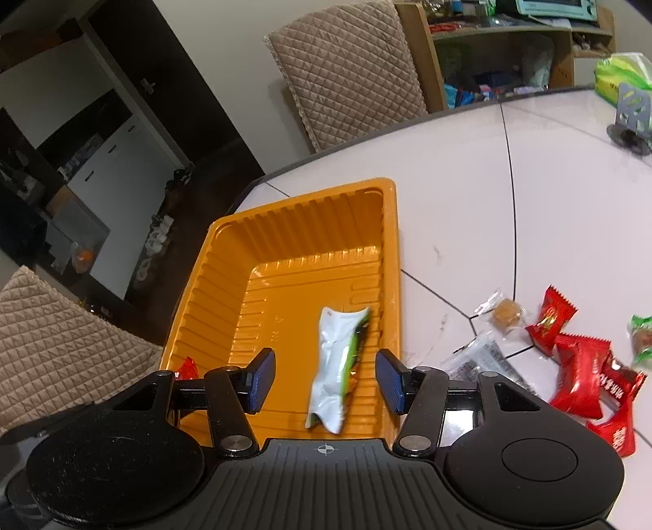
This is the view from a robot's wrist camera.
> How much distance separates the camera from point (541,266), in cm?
Looks like 24cm.
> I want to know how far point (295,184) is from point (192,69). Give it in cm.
Roughly 255cm in a straight line.
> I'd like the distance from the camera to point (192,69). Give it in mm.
Approximately 1986mm.
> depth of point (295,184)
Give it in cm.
It's 46cm away.
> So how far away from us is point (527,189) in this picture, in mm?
Looks like 288mm.
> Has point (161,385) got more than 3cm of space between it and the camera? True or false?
true
